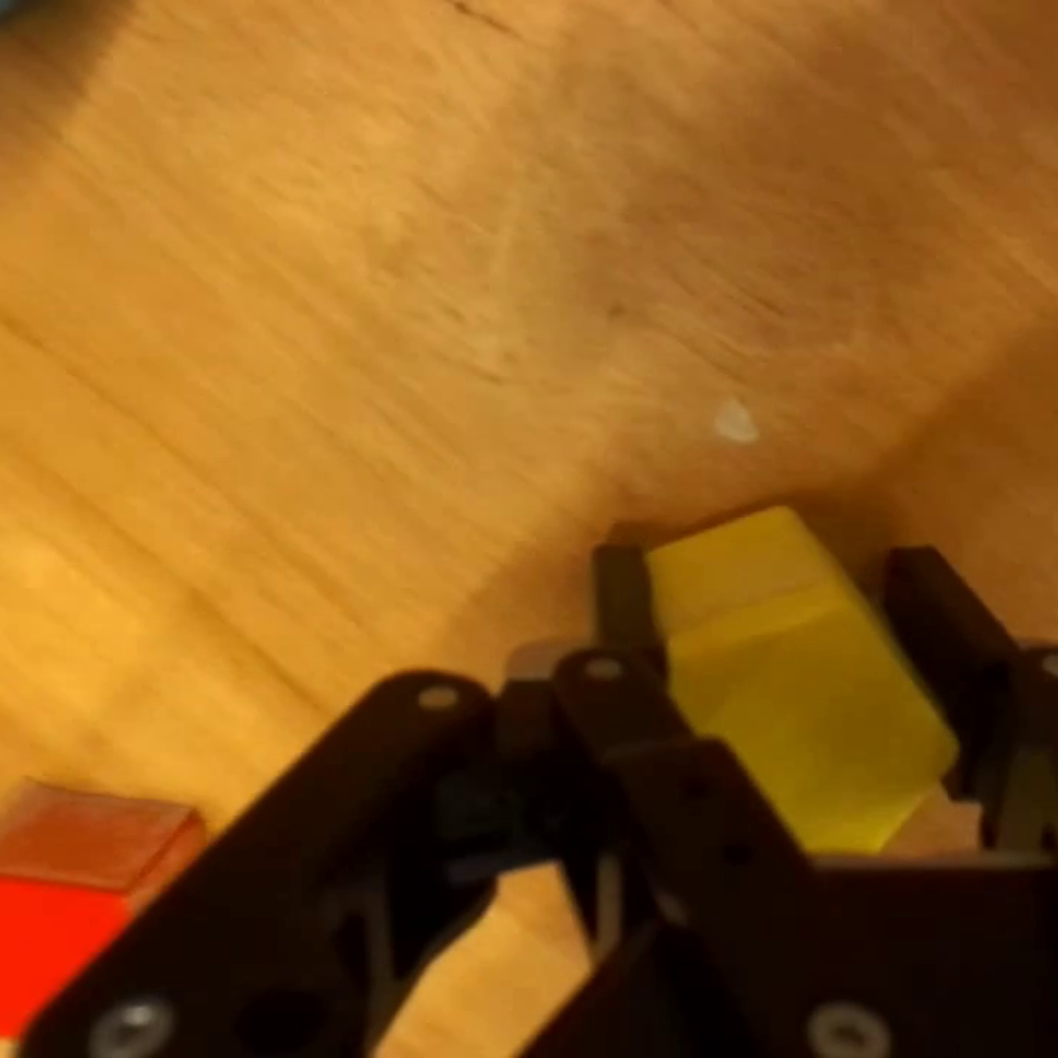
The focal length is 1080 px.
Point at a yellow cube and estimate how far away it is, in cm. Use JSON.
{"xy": [804, 692], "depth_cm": 14.2}
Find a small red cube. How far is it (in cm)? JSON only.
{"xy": [27, 926], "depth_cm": 19.8}
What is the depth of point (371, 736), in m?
0.11
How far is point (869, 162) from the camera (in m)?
0.16
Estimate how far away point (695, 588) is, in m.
0.15
